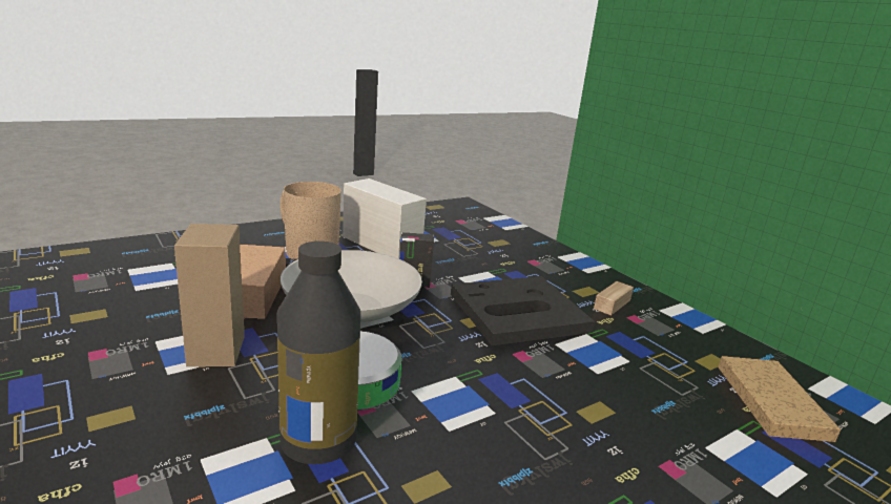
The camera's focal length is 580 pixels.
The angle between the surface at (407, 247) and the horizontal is 90 deg.
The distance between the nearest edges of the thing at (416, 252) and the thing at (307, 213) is 104 mm.
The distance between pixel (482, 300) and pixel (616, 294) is 175 mm.
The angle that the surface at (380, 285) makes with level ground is 32 deg.
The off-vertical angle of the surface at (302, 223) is 1 deg.
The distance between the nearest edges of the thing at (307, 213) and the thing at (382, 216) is 34 mm.
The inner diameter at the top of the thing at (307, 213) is 74 mm.
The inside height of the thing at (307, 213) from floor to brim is 90 mm.
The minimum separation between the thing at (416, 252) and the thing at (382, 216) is 52 mm.
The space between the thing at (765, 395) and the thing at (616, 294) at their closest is 136 mm.
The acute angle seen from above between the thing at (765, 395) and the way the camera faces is 1 deg.
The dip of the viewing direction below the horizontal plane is 22 deg.
